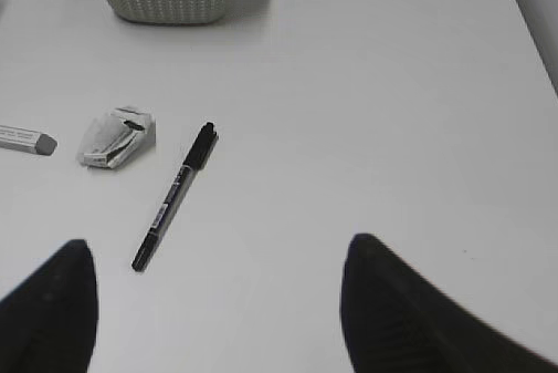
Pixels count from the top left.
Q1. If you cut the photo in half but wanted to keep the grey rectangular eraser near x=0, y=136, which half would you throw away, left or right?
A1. right

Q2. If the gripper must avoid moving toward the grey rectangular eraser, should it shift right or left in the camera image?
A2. right

